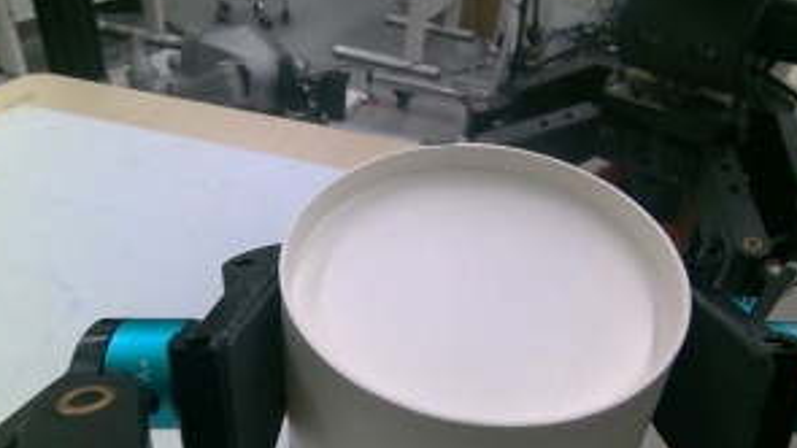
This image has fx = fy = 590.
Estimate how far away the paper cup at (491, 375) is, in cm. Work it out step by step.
Actual size ≈ 5.0 cm
Endpoints: (290, 375), (665, 375)
Size in the image = 665 - 290 = 375 px
Depth = focal length × actual size / size in the image = 590 × 5.0 / 375 = 7.9 cm
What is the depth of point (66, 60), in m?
1.172
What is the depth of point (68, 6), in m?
1.120
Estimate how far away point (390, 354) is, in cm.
7.8
